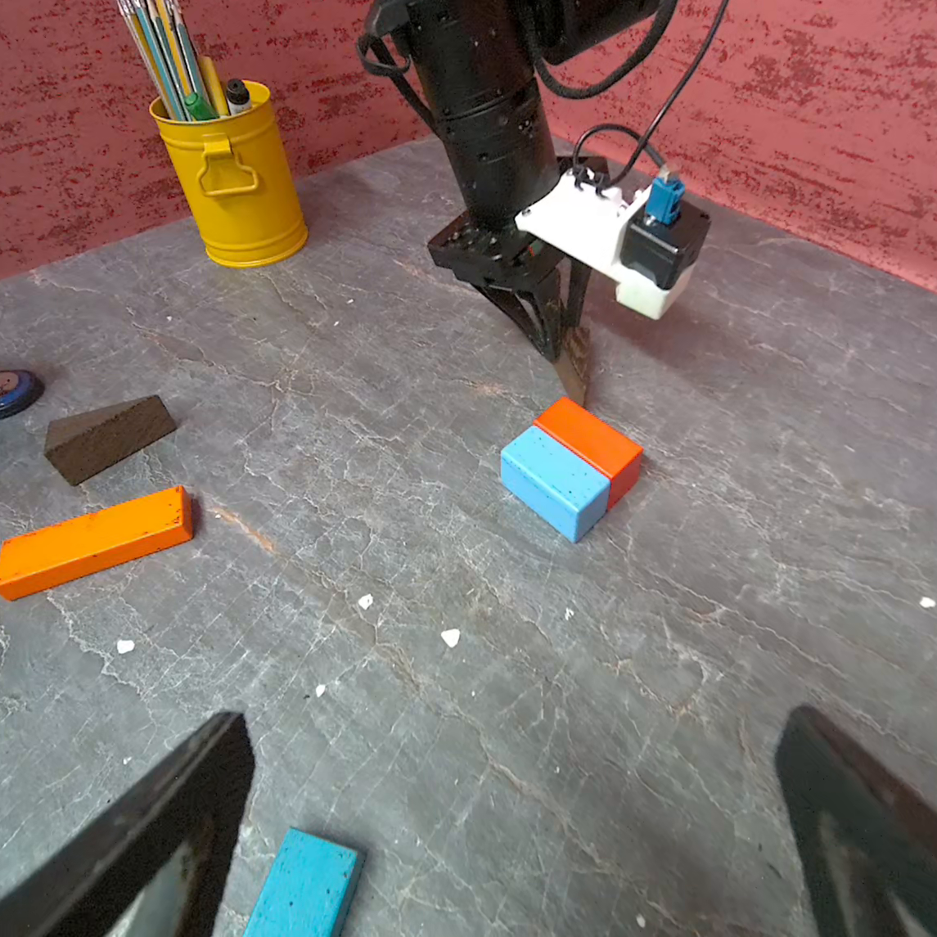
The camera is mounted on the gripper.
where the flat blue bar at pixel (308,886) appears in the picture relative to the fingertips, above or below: below
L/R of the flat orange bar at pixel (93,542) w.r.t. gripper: left
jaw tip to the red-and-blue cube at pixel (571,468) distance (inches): 8
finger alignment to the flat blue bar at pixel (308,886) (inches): left: 3; down: 5
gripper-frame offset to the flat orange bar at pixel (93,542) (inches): left: 9; down: 4; forward: 7
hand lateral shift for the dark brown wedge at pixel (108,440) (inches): left: 10
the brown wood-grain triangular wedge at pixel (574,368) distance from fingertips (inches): 12
